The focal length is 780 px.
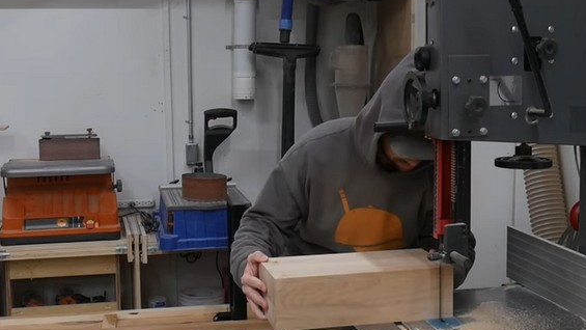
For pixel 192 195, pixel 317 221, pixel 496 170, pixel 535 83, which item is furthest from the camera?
pixel 192 195

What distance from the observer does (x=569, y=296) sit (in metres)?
1.72

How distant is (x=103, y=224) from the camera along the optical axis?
357 cm

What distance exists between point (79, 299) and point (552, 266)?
8.79 feet

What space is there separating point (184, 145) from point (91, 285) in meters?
0.86

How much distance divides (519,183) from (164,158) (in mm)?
1988

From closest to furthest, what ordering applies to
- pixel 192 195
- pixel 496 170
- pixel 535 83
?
pixel 535 83 < pixel 496 170 < pixel 192 195

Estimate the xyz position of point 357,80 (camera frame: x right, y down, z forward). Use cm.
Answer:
(33, -43, 394)

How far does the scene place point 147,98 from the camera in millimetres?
4068

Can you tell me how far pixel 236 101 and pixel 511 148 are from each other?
1.71 metres

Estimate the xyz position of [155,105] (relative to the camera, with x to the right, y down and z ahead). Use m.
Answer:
(-0.73, -0.31, 4.08)

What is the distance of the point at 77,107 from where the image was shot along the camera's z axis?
13.1 ft

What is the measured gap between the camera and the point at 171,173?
4.15 meters

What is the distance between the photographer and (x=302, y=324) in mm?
1736

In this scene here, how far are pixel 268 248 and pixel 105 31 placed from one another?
2.29 m

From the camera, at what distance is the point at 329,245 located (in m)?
2.17

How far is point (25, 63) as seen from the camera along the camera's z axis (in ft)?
12.8

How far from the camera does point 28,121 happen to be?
3930 mm

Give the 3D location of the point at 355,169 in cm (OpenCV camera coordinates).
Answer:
(17, 1, 209)

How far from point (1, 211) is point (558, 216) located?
9.05 feet

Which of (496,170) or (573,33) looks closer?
(573,33)

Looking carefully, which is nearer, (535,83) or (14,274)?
(535,83)

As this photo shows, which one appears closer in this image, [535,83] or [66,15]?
[535,83]
